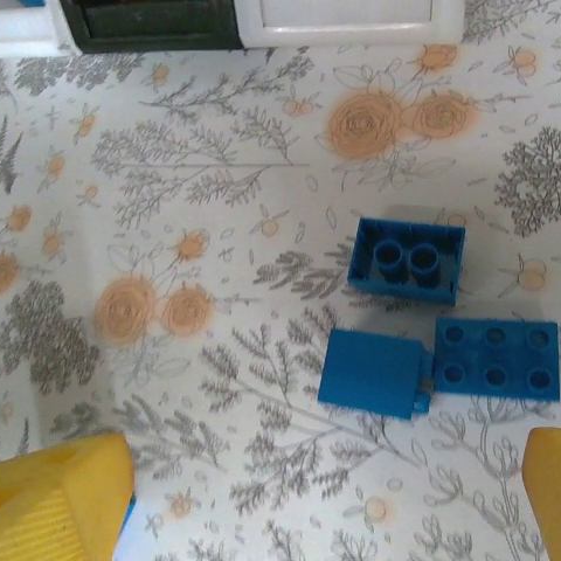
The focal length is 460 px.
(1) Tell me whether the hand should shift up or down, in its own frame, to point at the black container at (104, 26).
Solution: Move up.
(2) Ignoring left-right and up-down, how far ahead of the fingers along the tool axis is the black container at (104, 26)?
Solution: 25.2 cm in the pointing direction.
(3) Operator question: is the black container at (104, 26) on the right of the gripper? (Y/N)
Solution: N
